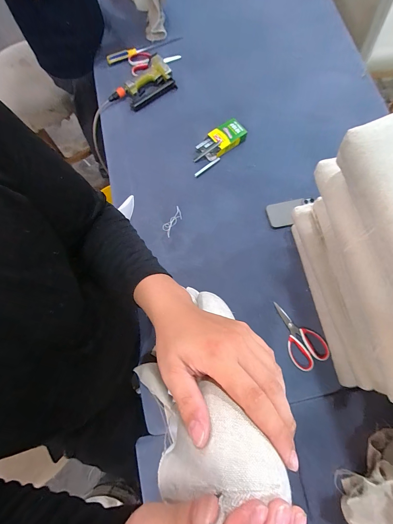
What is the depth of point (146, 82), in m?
0.889
